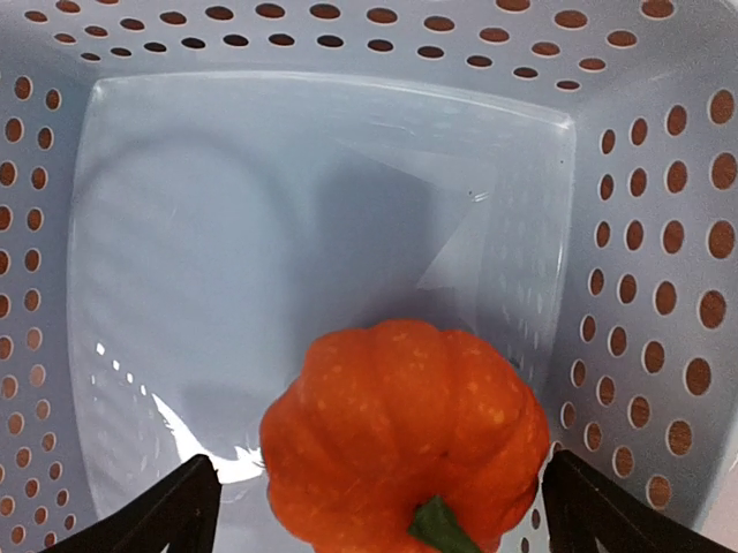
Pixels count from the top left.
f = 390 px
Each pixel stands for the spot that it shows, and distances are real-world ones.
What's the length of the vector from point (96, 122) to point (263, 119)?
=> 7.5 cm.
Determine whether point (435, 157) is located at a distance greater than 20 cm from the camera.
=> Nope.
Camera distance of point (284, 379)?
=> 13.3 cm.
